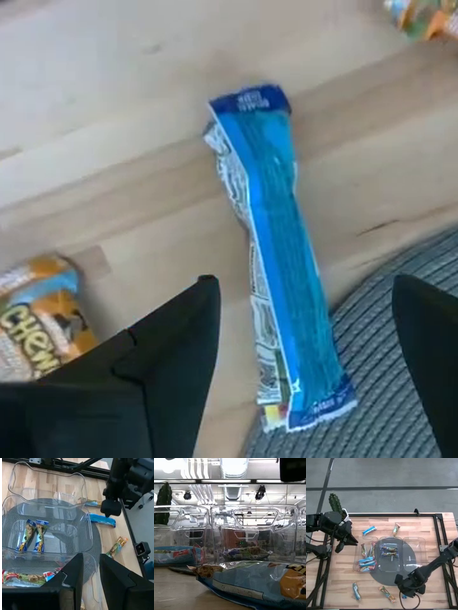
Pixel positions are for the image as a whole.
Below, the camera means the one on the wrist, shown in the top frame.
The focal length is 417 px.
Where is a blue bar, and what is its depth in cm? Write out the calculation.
Location: (279, 312)
Edge pixels: (237, 92), (313, 426)
Apparent size = sqrt((313 - 237)^2 + (426 - 92)^2) = 343 px
True size: about 13.0 cm
Depth = focal length * true size / apparent size = 417 * 13.0 / 343 = 15.8 cm
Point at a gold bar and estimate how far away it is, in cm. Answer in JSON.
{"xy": [33, 312], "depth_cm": 15.0}
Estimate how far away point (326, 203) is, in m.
0.170
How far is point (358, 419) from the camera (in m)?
0.181
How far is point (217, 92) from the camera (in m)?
0.161
